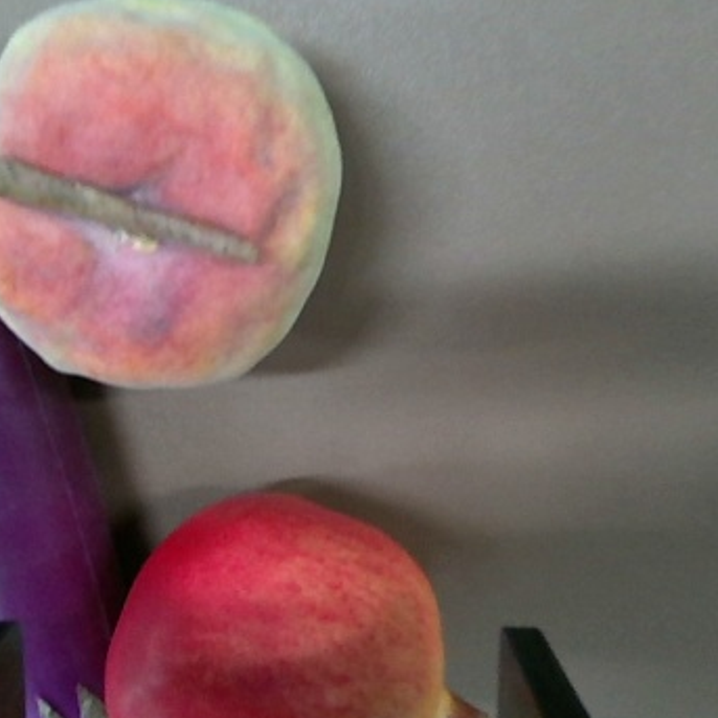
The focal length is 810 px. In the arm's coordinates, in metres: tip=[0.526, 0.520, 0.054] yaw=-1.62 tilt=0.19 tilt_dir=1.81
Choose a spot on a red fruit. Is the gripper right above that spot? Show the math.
Red fruit: pixel (275, 670)
Spot straight below the gripper: (268, 645)
Error right in the image ≈ 0.003 m
Error up in the image ≈ 0.000 m
Image right, in the arm's axes = (cos(yaw), sin(yaw)) = (cos(-1.62), sin(-1.62)) = (-0.049, -0.999)
Image up, in the arm's axes = (-sin(yaw), cos(yaw)) = (0.999, -0.049)
Move = error right × image right + error up × image up = 0.003 × (-0.049, -0.999) + 0.000 × (0.999, -0.049) = (0.000, -0.003) m
Goal = tip + move = (0.526, 0.520) + (0.000, -0.003) = (0.526, 0.517) m
Distance to move = √(0.000² + (-0.003)²) = 0.003 m
Lined up (within 0.02 m)? 0.003 < 0.02, so yes
